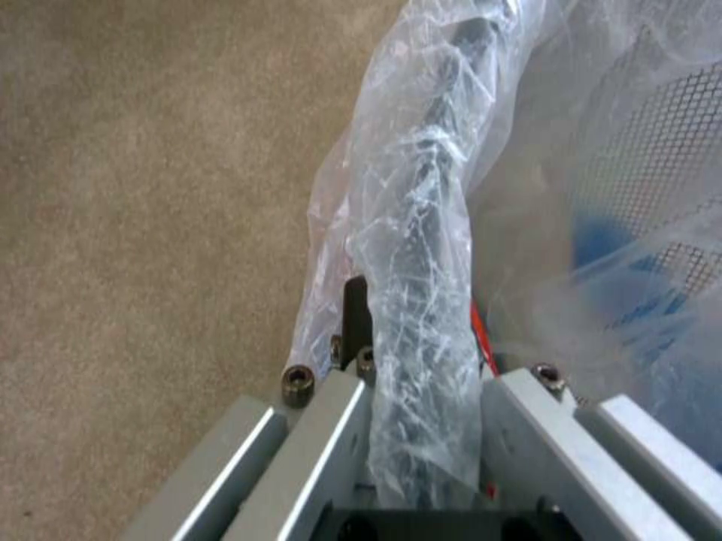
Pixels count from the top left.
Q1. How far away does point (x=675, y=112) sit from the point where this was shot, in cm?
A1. 17.4 centimeters

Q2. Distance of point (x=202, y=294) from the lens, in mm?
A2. 454 millimeters

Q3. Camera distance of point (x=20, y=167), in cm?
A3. 44.4 centimeters

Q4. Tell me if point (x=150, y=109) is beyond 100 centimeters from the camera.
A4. no

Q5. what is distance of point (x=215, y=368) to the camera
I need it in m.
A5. 0.428 meters

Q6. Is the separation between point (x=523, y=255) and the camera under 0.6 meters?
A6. yes

